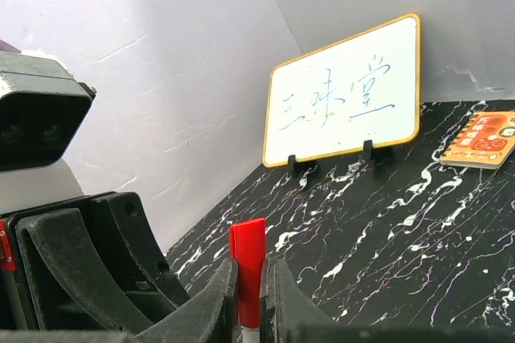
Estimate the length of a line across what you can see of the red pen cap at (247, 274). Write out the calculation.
Real span ≈ 3.9 cm
Opposite edges: (247, 221), (247, 327)
Apparent span = 327 - 221 = 106 px
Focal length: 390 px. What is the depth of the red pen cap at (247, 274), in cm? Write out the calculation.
Depth = focal length × real span / apparent span = 390 × 3.9 / 106 = 14.3 cm
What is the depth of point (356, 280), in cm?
45.3
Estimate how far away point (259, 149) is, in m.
0.856
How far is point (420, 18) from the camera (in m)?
0.600
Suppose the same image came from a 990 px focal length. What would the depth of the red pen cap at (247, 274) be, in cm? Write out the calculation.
Depth = focal length × real span / apparent span = 990 × 3.9 / 106 = 36.4 cm
